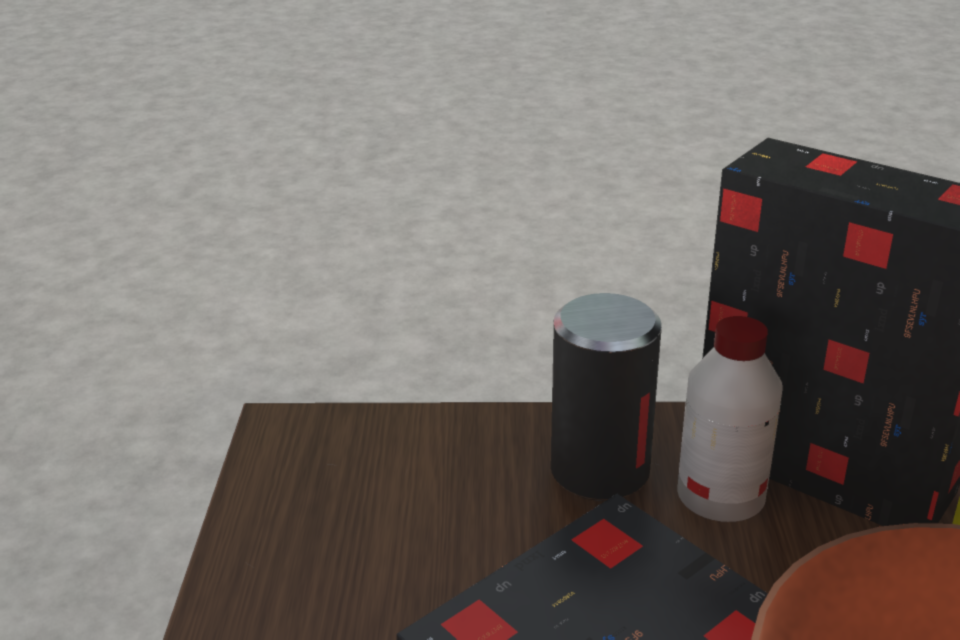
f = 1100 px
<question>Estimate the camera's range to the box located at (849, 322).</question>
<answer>0.64 m.</answer>
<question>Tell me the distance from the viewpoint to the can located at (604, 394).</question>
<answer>0.66 m.</answer>
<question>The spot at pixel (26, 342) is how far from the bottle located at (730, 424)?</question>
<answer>2.17 m.</answer>
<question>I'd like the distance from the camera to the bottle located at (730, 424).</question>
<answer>0.65 m.</answer>
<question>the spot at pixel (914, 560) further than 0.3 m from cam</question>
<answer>Yes.</answer>
